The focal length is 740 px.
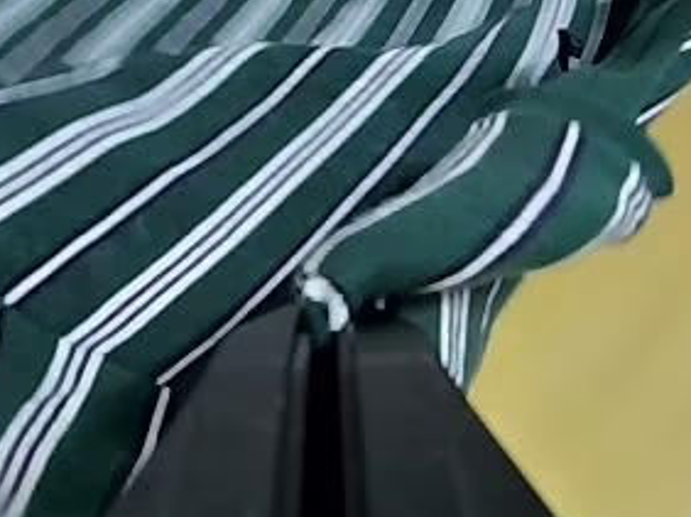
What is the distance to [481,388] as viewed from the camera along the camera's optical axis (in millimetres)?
188

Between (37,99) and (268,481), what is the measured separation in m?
0.149

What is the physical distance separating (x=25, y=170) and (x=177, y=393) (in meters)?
0.065

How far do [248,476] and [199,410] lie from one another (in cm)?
1.1

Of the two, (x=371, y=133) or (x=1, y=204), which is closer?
(x=1, y=204)

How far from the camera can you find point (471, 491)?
2.58 inches

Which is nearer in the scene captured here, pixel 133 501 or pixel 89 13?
pixel 133 501

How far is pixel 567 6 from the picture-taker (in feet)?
0.883

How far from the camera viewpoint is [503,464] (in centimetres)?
6.9

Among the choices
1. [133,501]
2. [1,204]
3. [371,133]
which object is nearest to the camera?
[133,501]

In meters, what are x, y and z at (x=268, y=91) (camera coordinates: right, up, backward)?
(-0.022, 0.046, -0.205)

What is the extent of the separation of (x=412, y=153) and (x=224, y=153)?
51 millimetres

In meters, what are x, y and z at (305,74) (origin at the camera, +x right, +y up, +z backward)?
(-0.012, 0.052, -0.213)

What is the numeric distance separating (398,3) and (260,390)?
0.216 metres

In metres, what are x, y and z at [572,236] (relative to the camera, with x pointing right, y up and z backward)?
(0.043, 0.004, -0.149)

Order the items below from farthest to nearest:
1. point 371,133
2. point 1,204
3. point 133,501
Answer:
point 371,133 > point 1,204 > point 133,501

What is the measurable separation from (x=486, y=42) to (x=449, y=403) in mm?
191

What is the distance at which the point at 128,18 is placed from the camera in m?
0.234

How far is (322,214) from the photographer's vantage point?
0.183m

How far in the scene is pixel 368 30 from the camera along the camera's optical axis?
25.3 centimetres

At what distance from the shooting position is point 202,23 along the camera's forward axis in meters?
0.240

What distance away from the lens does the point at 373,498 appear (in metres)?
0.063

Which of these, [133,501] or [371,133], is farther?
[371,133]
